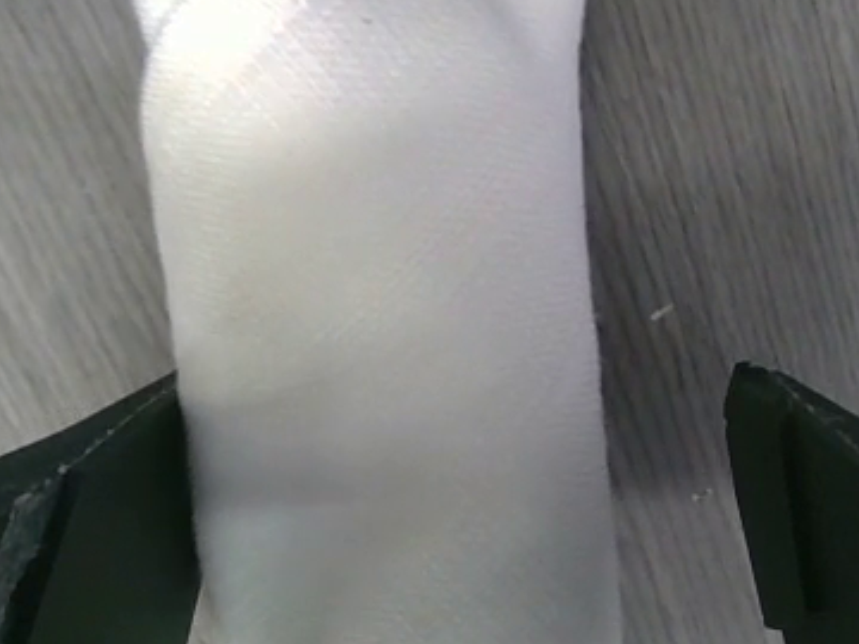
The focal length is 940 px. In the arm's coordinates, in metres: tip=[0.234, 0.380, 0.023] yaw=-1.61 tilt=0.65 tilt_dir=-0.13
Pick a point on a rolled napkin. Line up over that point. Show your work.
Rolled napkin: at (366, 187)
Going straight down, the gripper lands at: (482, 393)
Offset right in the image ≈ -0.015 m
Offset up in the image ≈ 0.036 m
Image right, in the arm's axes = (cos(yaw), sin(yaw)) = (cos(-1.61), sin(-1.61)) = (-0.039, -0.999)
Image up, in the arm's axes = (-sin(yaw), cos(yaw)) = (0.999, -0.039)
Move = offset right × image right + offset up × image up = -0.015 × (-0.039, -0.999) + 0.036 × (0.999, -0.039) = (0.037, 0.014) m
Goal = tip + move = (0.234, 0.380) + (0.037, 0.014) = (0.271, 0.394) m
Distance to move = √(0.037² + 0.014²) = 0.040 m
Lined up before the move (within 0.02 m)? 0.040 ≥ 0.02, so no
